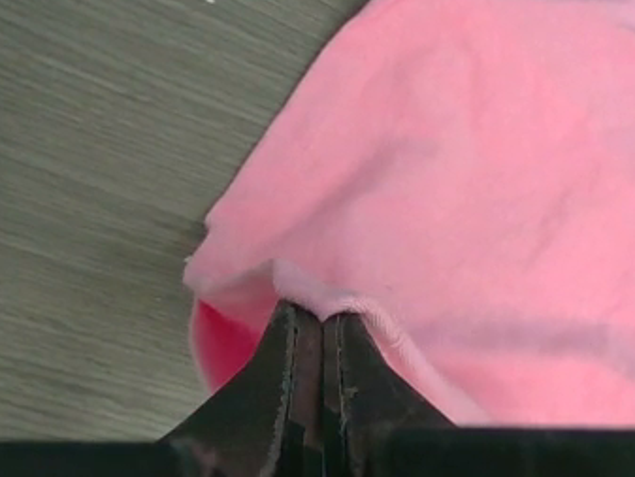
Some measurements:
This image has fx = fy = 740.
Seen from the camera, of the pink t-shirt @ <581, 210> and point <217, 34> the further one is the pink t-shirt @ <581, 210>.
When point <458, 319> and point <270, 364> are compared by camera distance, the farther is point <458, 319>.
The camera's distance to point <602, 134> comes out to three hundred forty-two millimetres.
The z-distance from the camera to point <532, 61> is three hundred twenty-nine millimetres.
The camera sees point <340, 372> at a depth of one hundred four millimetres.
From the viewpoint of this photo, point <487, 244> is three hundred twenty millimetres away.
